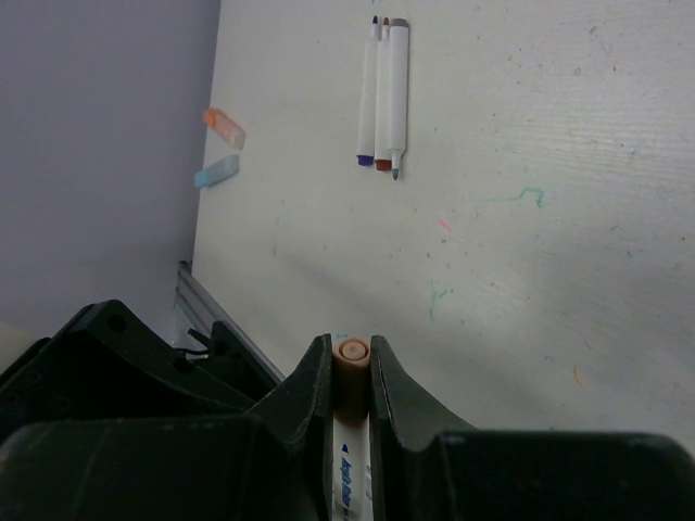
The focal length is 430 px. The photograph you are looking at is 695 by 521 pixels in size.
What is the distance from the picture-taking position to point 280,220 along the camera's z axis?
0.444m

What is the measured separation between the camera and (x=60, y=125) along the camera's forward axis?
0.554 m

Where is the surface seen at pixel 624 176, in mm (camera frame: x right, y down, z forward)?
(121, -41, 190)

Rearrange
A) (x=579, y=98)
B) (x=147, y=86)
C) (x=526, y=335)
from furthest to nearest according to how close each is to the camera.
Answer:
(x=147, y=86), (x=526, y=335), (x=579, y=98)

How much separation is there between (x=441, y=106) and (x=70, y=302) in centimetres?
61.8

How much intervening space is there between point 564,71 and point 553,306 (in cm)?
11.9

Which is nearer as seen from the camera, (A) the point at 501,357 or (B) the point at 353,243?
(A) the point at 501,357

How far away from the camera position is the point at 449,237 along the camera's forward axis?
26.9 centimetres

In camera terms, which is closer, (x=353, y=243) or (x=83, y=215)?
(x=353, y=243)

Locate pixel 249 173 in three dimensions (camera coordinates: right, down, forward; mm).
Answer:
(-127, -112, 507)

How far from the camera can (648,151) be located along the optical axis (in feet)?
0.600

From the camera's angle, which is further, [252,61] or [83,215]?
[83,215]

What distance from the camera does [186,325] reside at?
2.248 ft

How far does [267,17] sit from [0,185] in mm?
401

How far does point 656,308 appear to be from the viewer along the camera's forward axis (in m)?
0.180

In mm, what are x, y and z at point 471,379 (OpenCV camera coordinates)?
(69, 67, 255)

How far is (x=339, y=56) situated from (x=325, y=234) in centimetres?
15.3

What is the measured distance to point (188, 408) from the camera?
179 millimetres

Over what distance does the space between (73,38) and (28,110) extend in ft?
0.350

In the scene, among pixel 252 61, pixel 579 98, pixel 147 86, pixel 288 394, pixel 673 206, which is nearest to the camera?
pixel 288 394

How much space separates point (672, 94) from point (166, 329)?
0.742 meters

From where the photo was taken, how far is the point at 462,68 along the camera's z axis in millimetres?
262

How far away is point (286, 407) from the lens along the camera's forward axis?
89 millimetres
